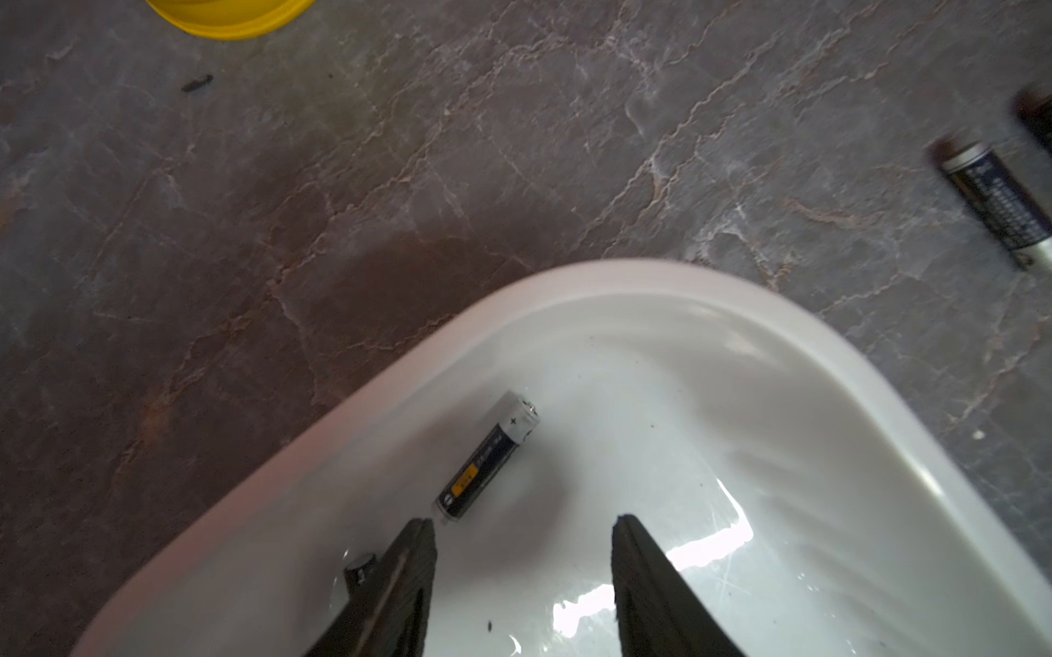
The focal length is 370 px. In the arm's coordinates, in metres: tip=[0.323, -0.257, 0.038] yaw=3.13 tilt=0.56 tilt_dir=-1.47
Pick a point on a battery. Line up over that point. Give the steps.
Battery: at (509, 432)
Spot straight below the gripper: (527, 499)
Error right in the image ≈ -0.005 m
Error up in the image ≈ 0.022 m
Image right, in the arm's axes = (cos(yaw), sin(yaw)) = (cos(3.13), sin(3.13)) = (-1.000, 0.012)
Image up, in the arm's axes = (-sin(yaw), cos(yaw)) = (-0.012, -1.000)
Move = error right · image right + error up · image up = -0.005 · (-1.000, 0.012) + 0.022 · (-0.012, -1.000) = (0.005, -0.022) m
Target = tip + move = (0.323, -0.257) + (0.005, -0.022) = (0.328, -0.279) m
Length of the move = √(0.005² + (-0.022)²) = 0.023 m
Lined up already (within 0.02 m)? 0.023 ≥ 0.02, so no
